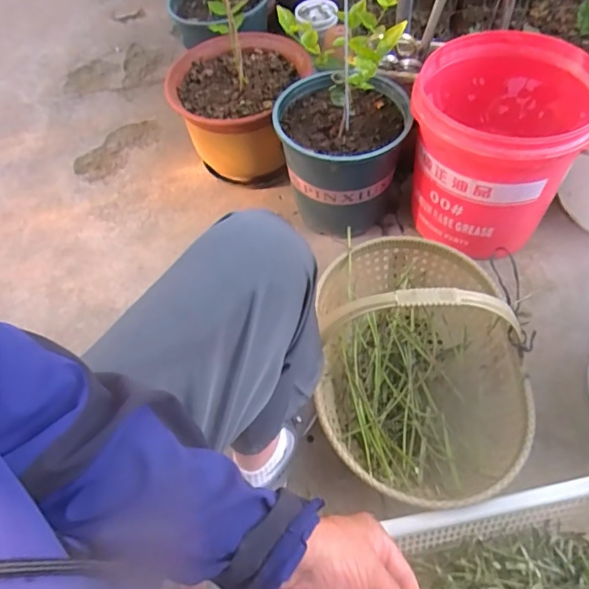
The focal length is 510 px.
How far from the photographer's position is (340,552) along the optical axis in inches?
16.13

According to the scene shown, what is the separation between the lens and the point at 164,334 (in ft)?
1.456

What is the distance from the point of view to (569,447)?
2.772 ft

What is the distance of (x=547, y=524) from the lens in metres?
0.747

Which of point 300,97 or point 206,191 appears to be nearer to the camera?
point 300,97

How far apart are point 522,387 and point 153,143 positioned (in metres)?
1.009

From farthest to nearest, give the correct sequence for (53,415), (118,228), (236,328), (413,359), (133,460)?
(118,228) → (413,359) → (236,328) → (133,460) → (53,415)

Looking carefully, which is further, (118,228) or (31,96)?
(31,96)

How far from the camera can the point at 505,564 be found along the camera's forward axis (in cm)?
71.2

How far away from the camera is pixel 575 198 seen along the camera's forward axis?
1.023 metres

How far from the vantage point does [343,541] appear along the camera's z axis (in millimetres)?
418

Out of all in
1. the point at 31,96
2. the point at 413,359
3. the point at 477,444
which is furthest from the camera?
the point at 31,96

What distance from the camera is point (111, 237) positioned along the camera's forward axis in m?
1.112

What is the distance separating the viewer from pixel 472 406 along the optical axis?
825mm

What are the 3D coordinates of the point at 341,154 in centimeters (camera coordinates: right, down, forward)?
(8.2, -24.9, 88.2)

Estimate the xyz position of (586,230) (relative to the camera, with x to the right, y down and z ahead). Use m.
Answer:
(0.591, -0.133, 1.053)

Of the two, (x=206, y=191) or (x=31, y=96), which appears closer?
(x=206, y=191)

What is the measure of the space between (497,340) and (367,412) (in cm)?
24.0

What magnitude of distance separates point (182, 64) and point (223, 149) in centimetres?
21.0

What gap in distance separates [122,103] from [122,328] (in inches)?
44.26

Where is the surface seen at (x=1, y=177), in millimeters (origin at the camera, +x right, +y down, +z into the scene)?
(-771, -308, 1282)

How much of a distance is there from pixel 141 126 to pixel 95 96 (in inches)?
8.17

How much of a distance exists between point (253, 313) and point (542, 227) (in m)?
0.850
